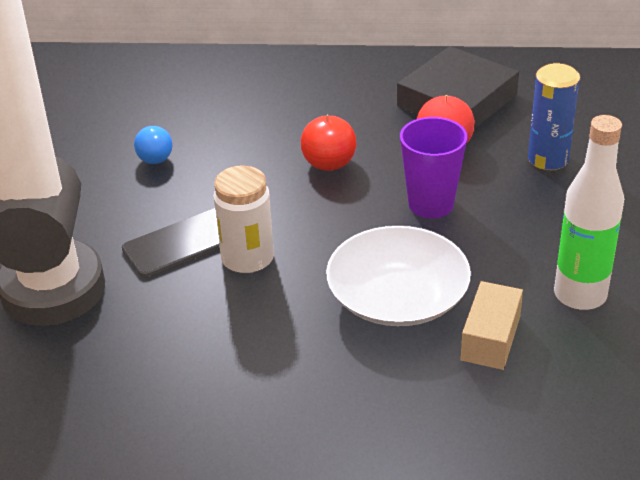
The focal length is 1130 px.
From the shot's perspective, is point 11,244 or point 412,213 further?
point 412,213

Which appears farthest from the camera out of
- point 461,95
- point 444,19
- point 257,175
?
point 444,19

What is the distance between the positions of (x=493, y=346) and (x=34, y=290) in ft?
1.69

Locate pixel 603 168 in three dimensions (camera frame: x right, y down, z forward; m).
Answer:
(0.291, -0.073, 1.162)

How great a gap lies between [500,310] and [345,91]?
53.4 cm

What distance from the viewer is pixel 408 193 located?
1402 mm

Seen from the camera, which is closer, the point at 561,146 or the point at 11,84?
the point at 11,84

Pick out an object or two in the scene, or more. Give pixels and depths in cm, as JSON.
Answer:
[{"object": "cup", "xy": [432, 170], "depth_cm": 134.5}, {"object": "box", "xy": [491, 325], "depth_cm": 119.6}]

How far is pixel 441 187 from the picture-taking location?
4.485 ft

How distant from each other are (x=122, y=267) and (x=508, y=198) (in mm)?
488

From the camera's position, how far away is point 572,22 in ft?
6.20

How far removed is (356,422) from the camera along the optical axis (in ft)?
3.79

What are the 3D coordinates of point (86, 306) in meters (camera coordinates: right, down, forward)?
(-0.265, 0.076, 1.286)

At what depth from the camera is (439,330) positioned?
4.111 feet

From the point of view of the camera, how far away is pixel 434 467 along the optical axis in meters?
1.11

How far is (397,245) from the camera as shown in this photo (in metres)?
1.34

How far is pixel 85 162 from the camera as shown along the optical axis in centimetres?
152.1

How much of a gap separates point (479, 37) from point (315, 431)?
3.225 ft
